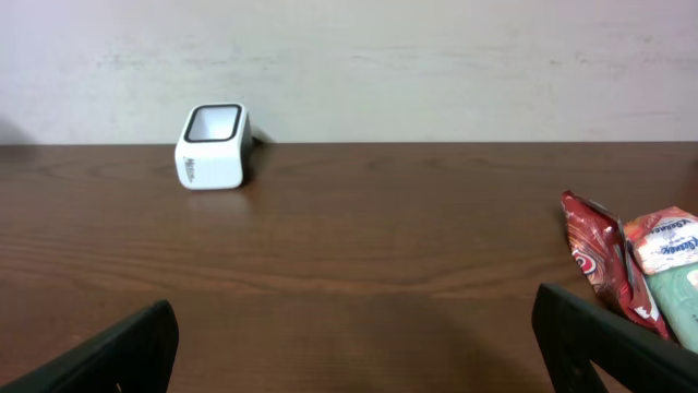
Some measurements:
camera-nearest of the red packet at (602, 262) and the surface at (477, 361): surface at (477, 361)
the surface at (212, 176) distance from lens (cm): 46.8
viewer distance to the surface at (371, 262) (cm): 35.7
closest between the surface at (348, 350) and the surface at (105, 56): surface at (348, 350)
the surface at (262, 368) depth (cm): 26.2
